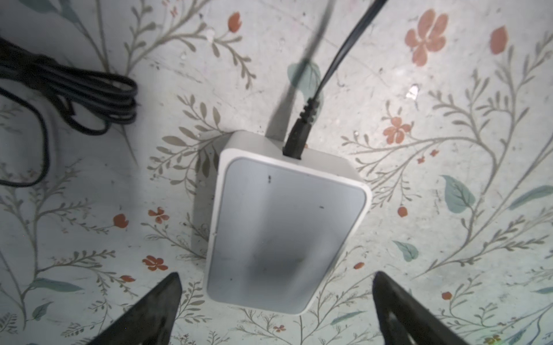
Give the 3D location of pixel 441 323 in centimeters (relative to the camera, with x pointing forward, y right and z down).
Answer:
(6.5, 5.5, 4.7)

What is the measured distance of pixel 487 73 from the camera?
0.08 meters

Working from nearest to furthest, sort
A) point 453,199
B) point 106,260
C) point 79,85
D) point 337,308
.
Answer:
point 79,85 → point 453,199 → point 106,260 → point 337,308

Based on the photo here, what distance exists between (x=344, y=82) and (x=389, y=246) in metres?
0.11

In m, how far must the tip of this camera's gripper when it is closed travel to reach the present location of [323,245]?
0.03

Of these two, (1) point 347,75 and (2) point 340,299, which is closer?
(1) point 347,75

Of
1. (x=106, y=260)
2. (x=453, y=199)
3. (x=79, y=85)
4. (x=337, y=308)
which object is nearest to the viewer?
(x=79, y=85)

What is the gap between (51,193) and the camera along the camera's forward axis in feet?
0.37

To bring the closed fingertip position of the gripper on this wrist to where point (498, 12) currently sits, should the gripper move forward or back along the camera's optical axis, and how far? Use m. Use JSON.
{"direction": "back", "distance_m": 0.020}

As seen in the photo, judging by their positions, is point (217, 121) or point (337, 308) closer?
point (217, 121)

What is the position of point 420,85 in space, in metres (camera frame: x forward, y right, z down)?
(0.086, 0.064, -0.036)

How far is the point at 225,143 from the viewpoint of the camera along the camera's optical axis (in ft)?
0.33

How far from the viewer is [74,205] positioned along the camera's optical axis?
118 mm

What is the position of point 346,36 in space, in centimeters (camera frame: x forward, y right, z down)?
(7.8, 2.8, -5.1)

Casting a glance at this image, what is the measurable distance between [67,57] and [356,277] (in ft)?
0.66

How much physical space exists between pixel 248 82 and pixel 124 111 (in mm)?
55

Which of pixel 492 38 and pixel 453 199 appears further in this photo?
pixel 453 199

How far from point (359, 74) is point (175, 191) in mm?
111

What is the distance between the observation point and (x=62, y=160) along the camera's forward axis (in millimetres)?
104

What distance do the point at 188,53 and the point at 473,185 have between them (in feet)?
0.53

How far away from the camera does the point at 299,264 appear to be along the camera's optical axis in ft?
0.36

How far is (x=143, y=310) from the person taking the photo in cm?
7.0

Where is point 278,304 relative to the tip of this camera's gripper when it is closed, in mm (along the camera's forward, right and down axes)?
(32, 2, 29)

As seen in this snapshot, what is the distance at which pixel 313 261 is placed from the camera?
0.11m

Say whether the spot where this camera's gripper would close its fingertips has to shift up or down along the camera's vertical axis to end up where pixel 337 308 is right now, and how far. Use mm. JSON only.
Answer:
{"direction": "down", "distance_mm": 58}

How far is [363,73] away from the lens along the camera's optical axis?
8.4 centimetres
